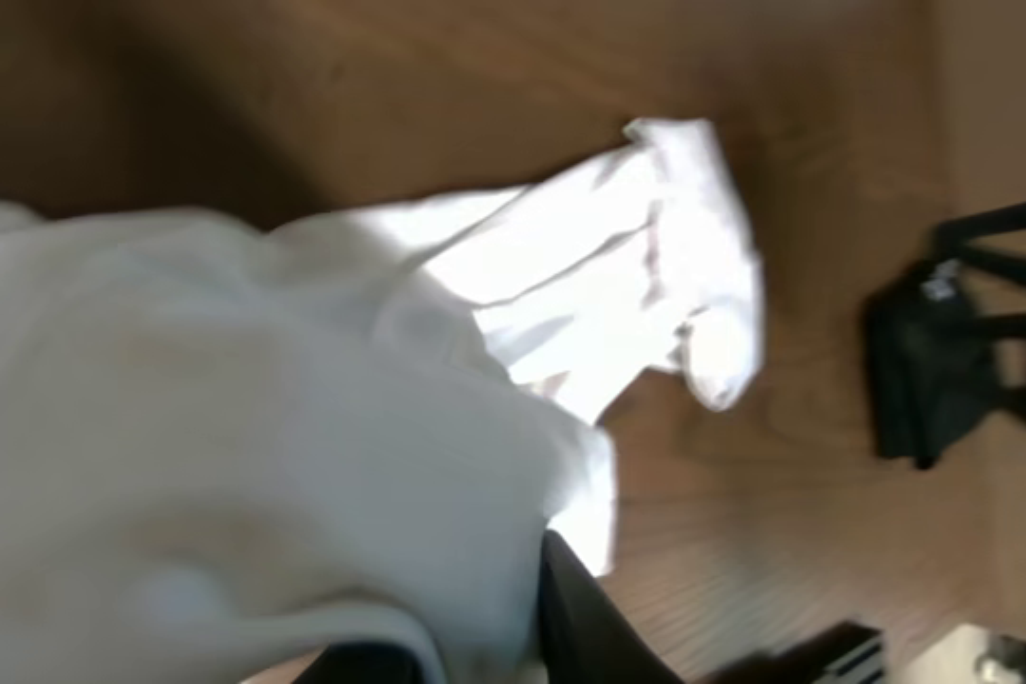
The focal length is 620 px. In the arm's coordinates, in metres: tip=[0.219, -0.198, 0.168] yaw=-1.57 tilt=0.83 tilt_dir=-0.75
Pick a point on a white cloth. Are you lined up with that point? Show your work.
White cloth: pixel (99, 540)
Where the gripper would land, going straight down: (207, 469)
Offset right in the picture ~ -0.039 m
Offset up in the picture ~ -0.015 m
Picture right, in the arm's axes = (cos(yaw), sin(yaw)) = (cos(-1.57), sin(-1.57)) = (0.001, -1.000)
Picture up, in the arm's axes = (-sin(yaw), cos(yaw)) = (1.000, 0.001)
Move = offset right * picture right + offset up * picture up = -0.039 * (0.001, -1.000) + (-0.015) * (1.000, 0.001) = (-0.015, 0.039) m
New position = tip + move = (0.219, -0.198) + (-0.015, 0.039) = (0.204, -0.159) m
Distance to move = sqrt((-0.015)**2 + 0.039**2) = 0.042 m
Lined up (within 0.02 m)? 0.042 >= 0.02, so no
